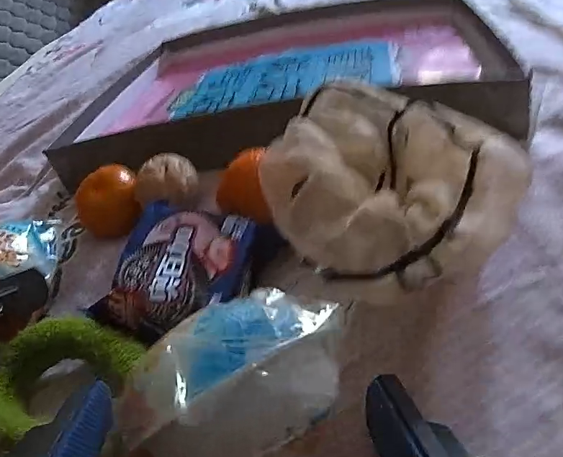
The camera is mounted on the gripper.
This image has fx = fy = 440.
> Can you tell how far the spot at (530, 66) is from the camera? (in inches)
10.3 in.
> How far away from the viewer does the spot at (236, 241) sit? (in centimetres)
16.3 cm.
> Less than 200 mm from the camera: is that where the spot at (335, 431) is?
Yes.
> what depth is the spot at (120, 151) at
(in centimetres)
25.6 cm.
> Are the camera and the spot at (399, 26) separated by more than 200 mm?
Yes.
